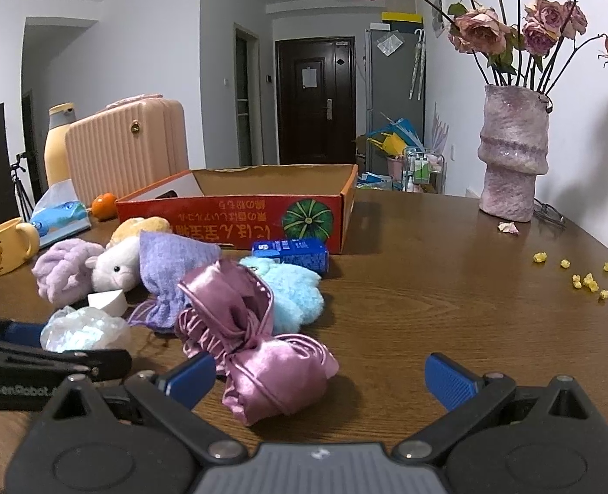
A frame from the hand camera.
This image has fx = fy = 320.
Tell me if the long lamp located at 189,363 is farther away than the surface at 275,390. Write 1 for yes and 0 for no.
Not in the image.
Distance of the surface at 75,158 relative to the surface at 80,334 (millimeters)? Digits only.
682
please estimate depth for the surface at 91,288
I need it in millimeters. Digits only.
304
Find the distance between the pink satin bonnet located at 251,343 and the camera. I need it in millimeters. Digits only.
170
Can you tell how far the counter located at 451,313 is from the camera (millimeters)? Digits only.
256
